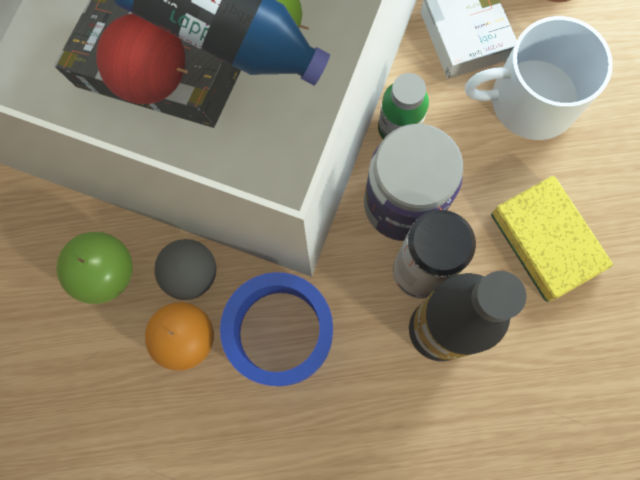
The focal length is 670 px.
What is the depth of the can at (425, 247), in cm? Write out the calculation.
Real size ≈ 4.7 cm
Endpoints: (409, 231), (453, 275)
Size in pixels = √((453 − 409)² + (275 − 231)²) = 62 px
Depth = focal length × real size / size in pixels = 670 × 4.7 / 62 = 50.8 cm
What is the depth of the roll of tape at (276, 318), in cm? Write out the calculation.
Real size ≈ 9.9 cm
Endpoints: (276, 272), (276, 385)
Size in pixels = 385 − 272 = 113 px
Depth = focal length × real size / size in pixels = 670 × 9.9 / 113 = 58.7 cm
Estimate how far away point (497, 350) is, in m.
0.63
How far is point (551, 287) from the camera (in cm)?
61.3
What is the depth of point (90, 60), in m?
0.65
